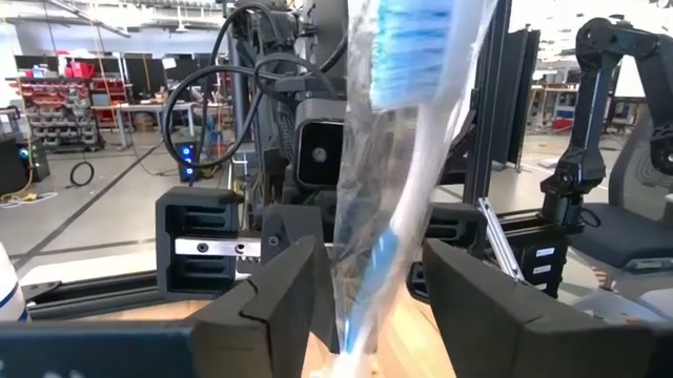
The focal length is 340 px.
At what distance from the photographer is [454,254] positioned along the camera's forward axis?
0.302 ft

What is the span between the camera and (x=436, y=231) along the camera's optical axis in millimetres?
205

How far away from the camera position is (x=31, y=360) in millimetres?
36

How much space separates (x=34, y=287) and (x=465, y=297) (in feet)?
2.127

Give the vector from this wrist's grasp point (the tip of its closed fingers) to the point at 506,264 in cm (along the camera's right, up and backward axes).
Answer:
(27.7, -10.4, -47.3)

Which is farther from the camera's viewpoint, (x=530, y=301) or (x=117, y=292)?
(x=117, y=292)

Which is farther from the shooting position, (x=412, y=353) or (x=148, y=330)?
(x=412, y=353)

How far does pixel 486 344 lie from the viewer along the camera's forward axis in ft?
0.228

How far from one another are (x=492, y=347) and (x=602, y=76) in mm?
757

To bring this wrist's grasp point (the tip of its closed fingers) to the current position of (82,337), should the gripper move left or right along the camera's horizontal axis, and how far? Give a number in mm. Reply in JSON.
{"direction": "left", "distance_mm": 37}

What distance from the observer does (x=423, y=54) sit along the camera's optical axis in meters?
0.091

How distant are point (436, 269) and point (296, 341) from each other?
0.042 meters

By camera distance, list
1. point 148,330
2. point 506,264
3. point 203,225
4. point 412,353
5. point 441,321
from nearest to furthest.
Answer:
1. point 148,330
2. point 441,321
3. point 203,225
4. point 412,353
5. point 506,264

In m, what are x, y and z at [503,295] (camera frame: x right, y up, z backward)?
(0.033, -0.021, -0.068)

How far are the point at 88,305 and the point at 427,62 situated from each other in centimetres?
56.9

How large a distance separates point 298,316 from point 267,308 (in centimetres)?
2.0

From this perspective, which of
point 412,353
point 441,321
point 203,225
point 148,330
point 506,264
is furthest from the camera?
point 506,264

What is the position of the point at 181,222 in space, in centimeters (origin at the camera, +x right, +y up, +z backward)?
(-8.9, -1.7, -19.1)

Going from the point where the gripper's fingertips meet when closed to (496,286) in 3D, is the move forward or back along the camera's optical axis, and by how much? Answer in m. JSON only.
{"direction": "back", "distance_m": 0.038}

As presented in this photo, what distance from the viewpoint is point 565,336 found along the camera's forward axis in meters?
0.049

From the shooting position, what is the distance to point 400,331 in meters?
0.461

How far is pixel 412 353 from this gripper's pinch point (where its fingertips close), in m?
0.372

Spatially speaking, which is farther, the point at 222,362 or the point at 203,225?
the point at 203,225

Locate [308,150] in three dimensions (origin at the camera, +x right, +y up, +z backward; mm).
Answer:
(-18, 24, -199)

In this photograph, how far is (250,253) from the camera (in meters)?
0.193

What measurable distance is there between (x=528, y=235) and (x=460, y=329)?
72.8cm

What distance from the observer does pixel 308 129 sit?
19.3 centimetres
